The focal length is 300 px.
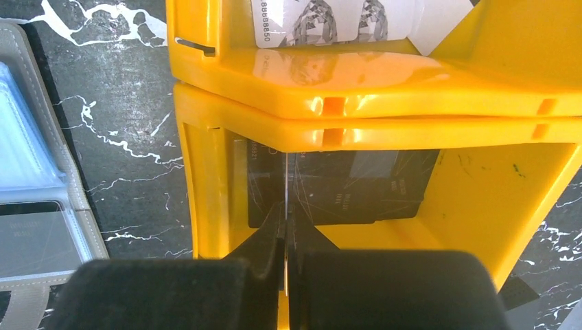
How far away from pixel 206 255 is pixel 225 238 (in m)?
0.022

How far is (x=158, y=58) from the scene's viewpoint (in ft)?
0.490

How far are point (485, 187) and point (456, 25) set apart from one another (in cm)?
9.4

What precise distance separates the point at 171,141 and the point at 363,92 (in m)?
0.120

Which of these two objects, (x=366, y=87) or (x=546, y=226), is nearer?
(x=366, y=87)

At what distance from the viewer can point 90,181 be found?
0.569 feet

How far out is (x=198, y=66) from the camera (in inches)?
4.37

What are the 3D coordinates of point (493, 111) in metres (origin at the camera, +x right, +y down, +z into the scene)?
(0.076, -0.021, 0.111)

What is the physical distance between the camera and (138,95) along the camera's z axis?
0.156m

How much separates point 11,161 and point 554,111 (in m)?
0.242

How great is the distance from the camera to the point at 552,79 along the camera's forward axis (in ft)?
0.435

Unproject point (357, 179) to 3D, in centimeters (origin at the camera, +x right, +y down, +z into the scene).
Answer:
(4.5, 0.7, 20.3)

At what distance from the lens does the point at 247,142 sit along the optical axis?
0.174 meters

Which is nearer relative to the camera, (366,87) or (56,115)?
(366,87)

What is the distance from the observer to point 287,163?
7.27 inches

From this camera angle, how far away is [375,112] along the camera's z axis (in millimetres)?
101

